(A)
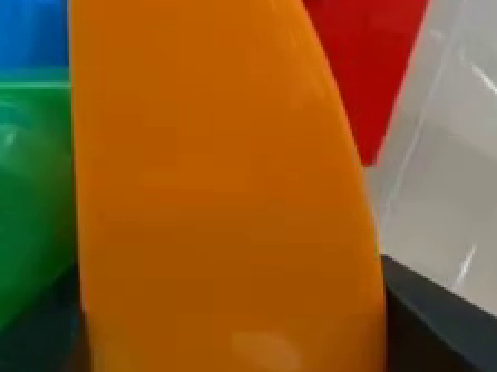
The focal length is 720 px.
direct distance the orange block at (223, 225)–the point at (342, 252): 1.5 cm
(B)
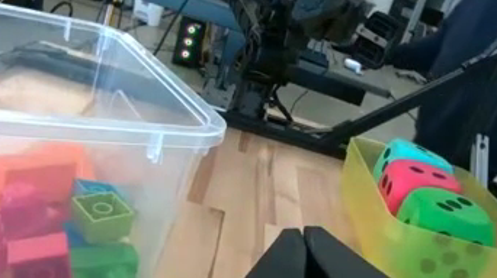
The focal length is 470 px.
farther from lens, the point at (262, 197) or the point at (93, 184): the point at (262, 197)
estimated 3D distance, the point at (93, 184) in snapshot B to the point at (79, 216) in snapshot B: 2.2 cm
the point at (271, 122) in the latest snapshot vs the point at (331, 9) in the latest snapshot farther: the point at (271, 122) in the latest snapshot
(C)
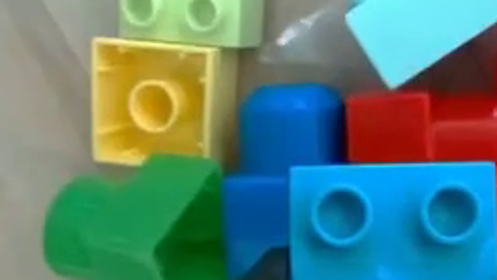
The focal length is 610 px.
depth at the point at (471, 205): 8.9 cm
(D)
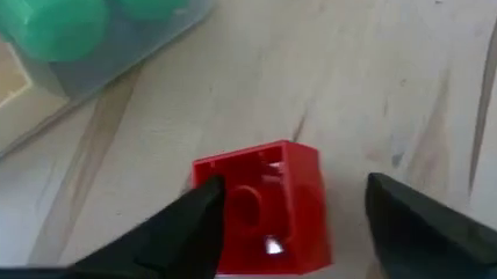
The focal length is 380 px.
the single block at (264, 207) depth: 9.8 cm
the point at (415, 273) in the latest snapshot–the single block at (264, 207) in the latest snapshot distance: 3.8 cm
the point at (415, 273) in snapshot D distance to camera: 7.8 cm
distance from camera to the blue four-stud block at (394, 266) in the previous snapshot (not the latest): 8.9 cm
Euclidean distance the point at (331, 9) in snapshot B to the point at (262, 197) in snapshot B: 22.3 cm
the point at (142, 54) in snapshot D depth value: 14.1 cm
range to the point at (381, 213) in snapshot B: 46.9 cm
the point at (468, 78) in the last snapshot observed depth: 12.0 cm
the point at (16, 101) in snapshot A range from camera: 10.8 cm
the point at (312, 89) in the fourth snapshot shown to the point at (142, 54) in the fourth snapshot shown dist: 6.4 cm
